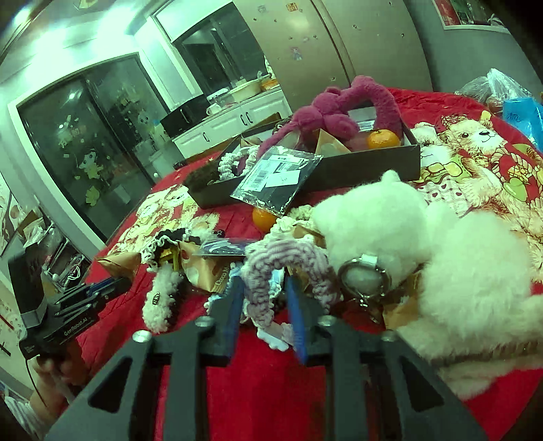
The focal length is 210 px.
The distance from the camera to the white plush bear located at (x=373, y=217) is 0.077 metres.
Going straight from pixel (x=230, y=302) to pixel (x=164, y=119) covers 2.274 metres.
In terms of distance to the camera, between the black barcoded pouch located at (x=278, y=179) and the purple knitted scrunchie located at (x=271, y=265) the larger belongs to the black barcoded pouch.
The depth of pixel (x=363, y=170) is 0.189 metres.
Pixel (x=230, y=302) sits 0.093 metres from the camera.
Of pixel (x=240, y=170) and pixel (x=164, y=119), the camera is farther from pixel (x=164, y=119).
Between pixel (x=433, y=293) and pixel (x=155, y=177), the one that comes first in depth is pixel (x=433, y=293).
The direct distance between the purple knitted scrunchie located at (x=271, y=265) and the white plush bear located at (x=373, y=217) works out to 0.057 metres.
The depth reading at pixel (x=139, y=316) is 0.202 metres.
